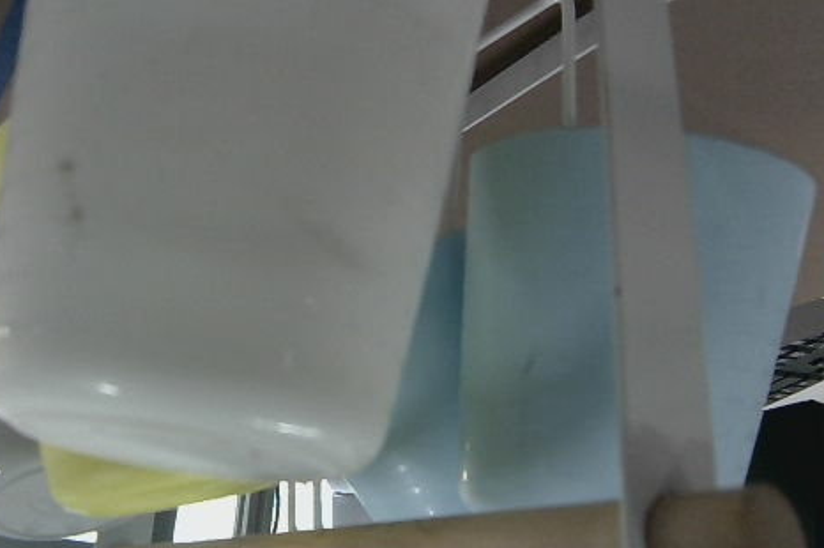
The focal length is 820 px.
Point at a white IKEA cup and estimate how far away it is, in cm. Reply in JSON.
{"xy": [255, 15], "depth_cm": 12.5}
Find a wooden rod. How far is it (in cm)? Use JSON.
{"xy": [731, 541], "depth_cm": 10.3}
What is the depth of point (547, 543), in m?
0.126
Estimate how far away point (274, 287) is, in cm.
12.2
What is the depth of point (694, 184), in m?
0.173
